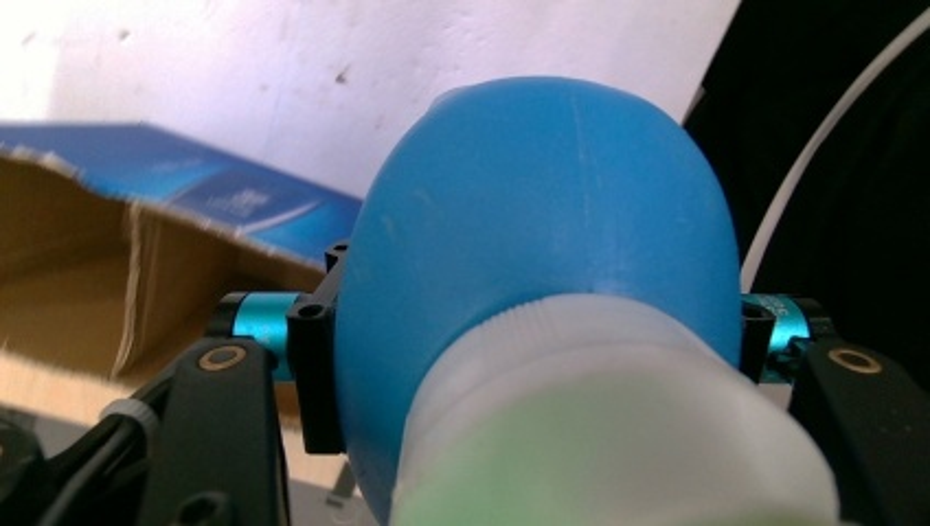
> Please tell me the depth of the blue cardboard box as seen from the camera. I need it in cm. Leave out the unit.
35
